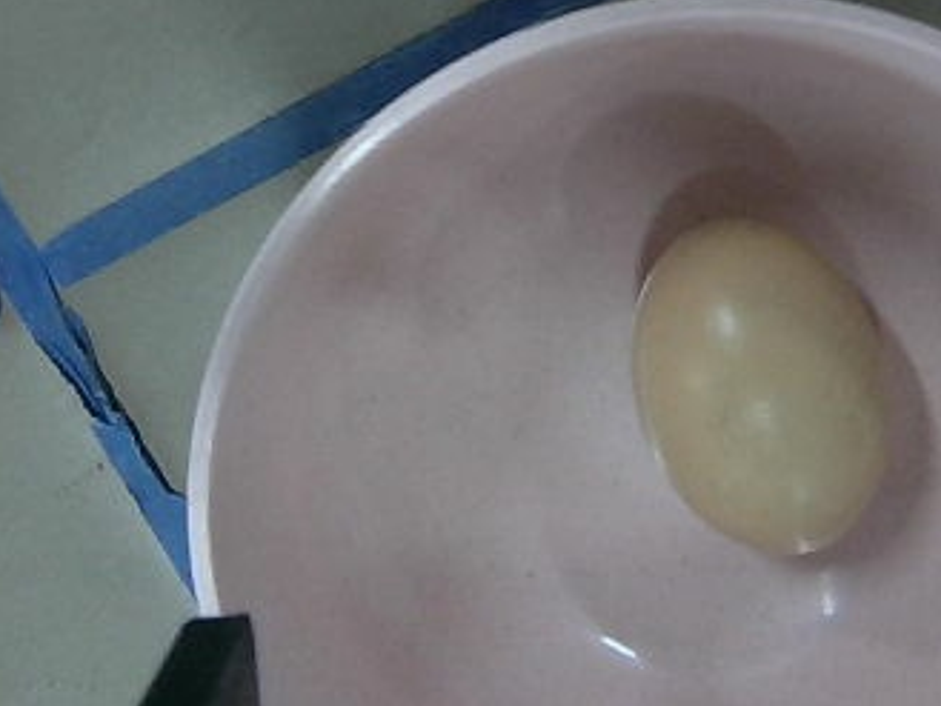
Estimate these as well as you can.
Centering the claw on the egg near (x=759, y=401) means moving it 0.02 m right and 0.01 m up.
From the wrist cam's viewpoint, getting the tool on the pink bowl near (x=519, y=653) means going down.
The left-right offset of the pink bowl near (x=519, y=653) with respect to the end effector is 0.02 m left.
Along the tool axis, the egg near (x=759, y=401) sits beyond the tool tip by 0.05 m.
